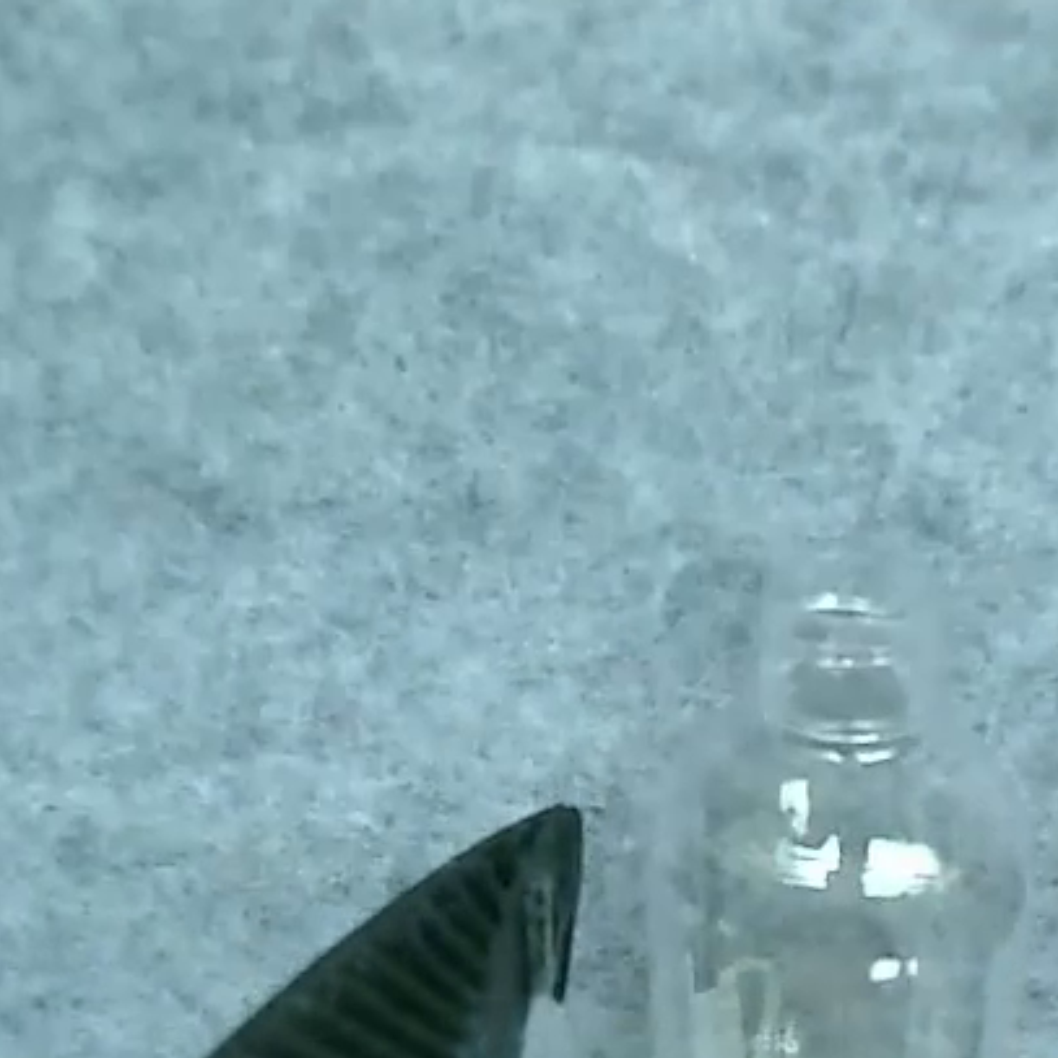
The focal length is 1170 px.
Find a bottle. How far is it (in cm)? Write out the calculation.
Position in the image: (835, 856)
Opposite edges: (651, 898), (1022, 898)
Size in the image = 1022 - 651 = 371 px
True size ~ 4.6 cm
Depth = focal length * true size / size in the image = 1170 * 4.6 / 371 = 14.5 cm
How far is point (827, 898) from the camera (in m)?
0.14
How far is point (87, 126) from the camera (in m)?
0.12
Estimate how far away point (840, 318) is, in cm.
12.2
